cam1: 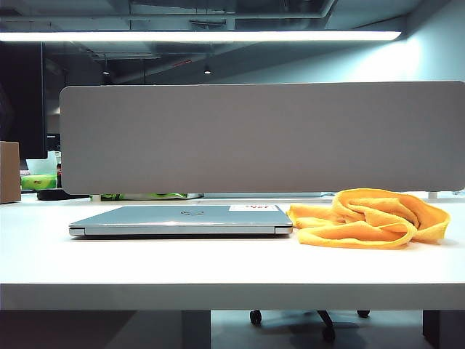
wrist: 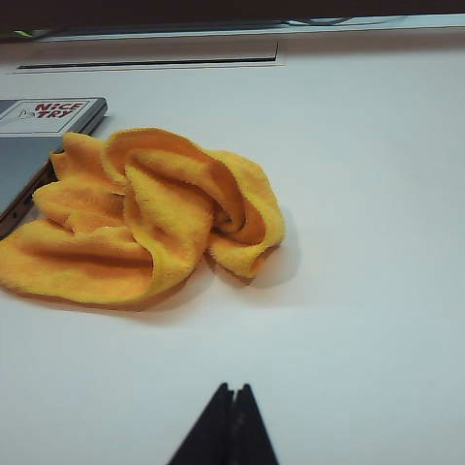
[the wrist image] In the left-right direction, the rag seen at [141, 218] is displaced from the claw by 8.4cm to the left.
